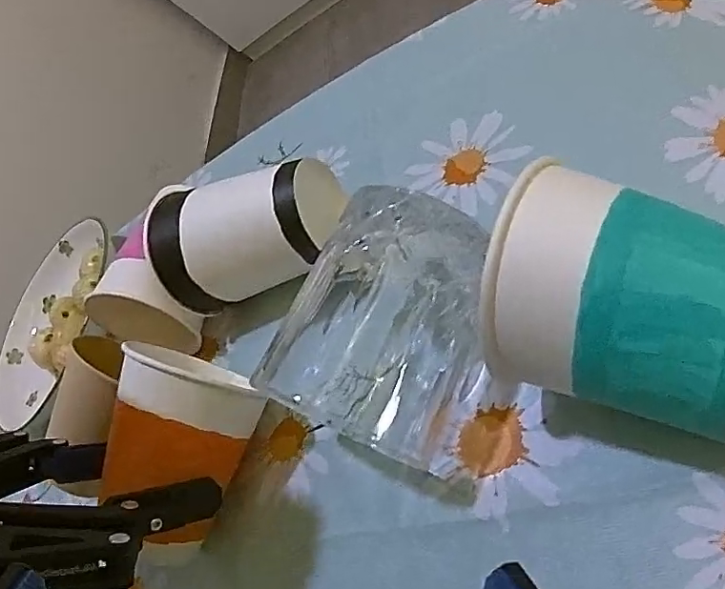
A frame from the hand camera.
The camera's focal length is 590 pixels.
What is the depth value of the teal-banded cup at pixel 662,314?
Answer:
roughly 13.2 centimetres
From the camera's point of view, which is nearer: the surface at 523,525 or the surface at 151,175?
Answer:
the surface at 523,525
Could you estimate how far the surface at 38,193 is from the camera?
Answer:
roughly 90.0 centimetres
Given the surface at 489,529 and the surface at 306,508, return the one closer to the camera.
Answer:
the surface at 489,529
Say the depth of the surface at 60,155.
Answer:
roughly 96.8 centimetres
